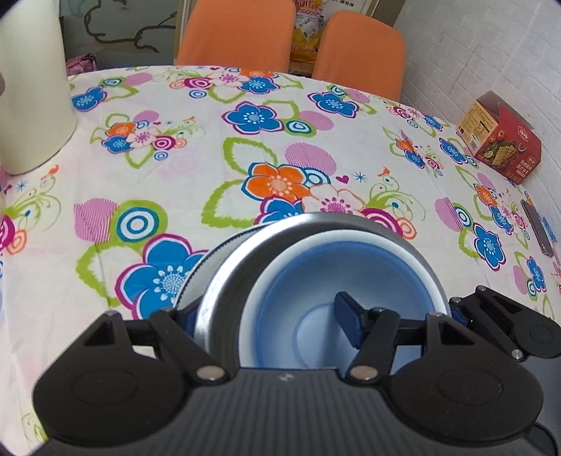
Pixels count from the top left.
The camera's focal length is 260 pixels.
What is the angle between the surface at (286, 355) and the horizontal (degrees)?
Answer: ~23°
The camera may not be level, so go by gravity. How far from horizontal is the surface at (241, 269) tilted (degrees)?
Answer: ~13°
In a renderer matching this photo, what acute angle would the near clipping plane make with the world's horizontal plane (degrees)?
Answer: ~37°
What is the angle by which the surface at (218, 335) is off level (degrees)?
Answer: ~25°
